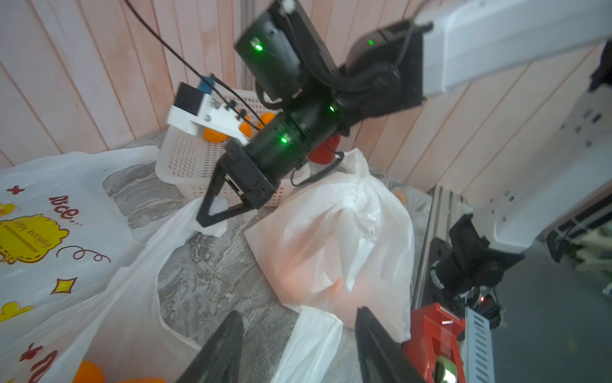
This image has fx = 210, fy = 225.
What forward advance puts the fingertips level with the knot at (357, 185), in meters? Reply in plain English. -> The along-axis distance from the fingertips to the knot at (357, 185) works out to 0.210 meters.
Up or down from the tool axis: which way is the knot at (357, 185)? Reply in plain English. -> To aim directly at the knot at (357, 185), the end effector must shift, in its own frame, down.
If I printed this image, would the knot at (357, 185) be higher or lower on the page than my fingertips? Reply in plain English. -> The knot at (357, 185) is higher in the image.
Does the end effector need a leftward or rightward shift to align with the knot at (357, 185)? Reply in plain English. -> To reach the knot at (357, 185), the hand has to go right.
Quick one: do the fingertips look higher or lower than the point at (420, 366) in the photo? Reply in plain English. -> The fingertips are higher in the photo.
